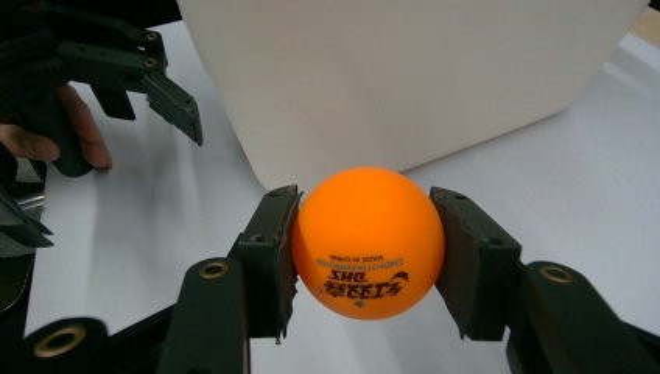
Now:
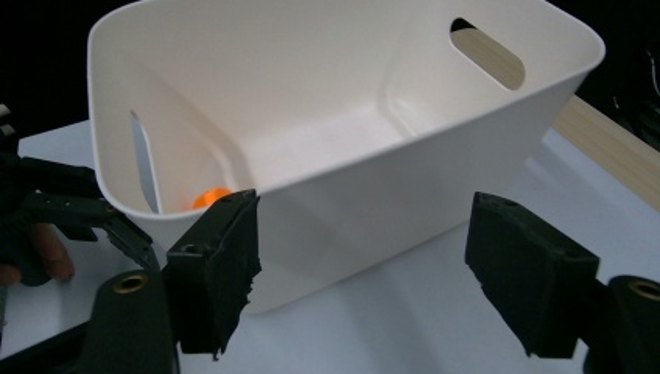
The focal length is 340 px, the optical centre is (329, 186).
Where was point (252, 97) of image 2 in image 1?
out of view
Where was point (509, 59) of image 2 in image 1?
out of view
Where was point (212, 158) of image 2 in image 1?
hidden
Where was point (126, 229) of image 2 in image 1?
[169, 83]
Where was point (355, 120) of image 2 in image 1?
hidden
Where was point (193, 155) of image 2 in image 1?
hidden
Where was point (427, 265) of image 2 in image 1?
[495, 164]
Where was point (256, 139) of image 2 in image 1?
hidden
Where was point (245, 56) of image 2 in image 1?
out of view
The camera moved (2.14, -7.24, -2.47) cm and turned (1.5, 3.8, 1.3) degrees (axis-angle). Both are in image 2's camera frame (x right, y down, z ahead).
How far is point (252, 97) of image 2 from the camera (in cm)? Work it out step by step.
Match in image 1: out of view, so can't triangulate
Estimated depth ≈ 30.3 cm
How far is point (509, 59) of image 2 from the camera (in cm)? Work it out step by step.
Match in image 1: out of view, so can't triangulate
Estimated depth ≈ 43.8 cm
